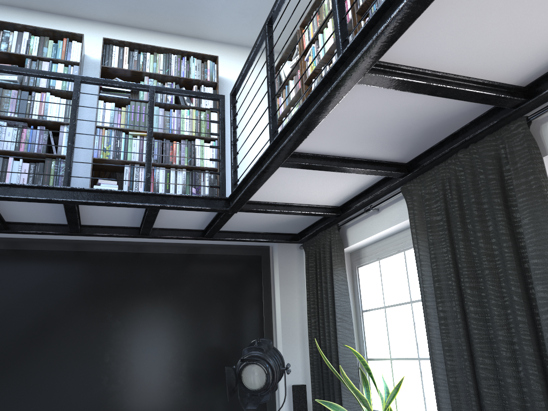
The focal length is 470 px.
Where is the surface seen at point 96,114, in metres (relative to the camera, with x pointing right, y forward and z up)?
(-1.46, 3.91, 0.59)

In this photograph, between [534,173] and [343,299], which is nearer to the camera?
[534,173]

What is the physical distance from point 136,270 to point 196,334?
74 centimetres

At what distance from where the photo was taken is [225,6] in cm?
441

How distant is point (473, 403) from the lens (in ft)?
6.99

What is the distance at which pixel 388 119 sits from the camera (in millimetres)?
2283

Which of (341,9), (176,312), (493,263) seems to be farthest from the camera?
(176,312)

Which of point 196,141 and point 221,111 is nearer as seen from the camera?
point 221,111

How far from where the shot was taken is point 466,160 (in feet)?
7.62

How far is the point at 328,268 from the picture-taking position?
3.64 m

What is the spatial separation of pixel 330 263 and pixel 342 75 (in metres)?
2.15

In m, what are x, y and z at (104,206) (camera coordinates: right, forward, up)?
(-1.12, 3.12, -0.13)

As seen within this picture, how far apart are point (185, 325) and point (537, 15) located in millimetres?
3378

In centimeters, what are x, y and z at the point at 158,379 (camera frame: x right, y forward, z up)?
(-92, 379, -154)

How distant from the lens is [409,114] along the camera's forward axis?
225 centimetres

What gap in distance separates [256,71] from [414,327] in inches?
120

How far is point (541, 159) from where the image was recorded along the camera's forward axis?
77.8 inches

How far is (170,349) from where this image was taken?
3.89 m

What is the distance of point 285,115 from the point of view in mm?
4458

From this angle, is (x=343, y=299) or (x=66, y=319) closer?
(x=343, y=299)

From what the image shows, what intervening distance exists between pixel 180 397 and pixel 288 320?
108cm

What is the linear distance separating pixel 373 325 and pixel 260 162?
1592 millimetres

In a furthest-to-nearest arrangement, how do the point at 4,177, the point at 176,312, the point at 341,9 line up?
the point at 176,312, the point at 4,177, the point at 341,9
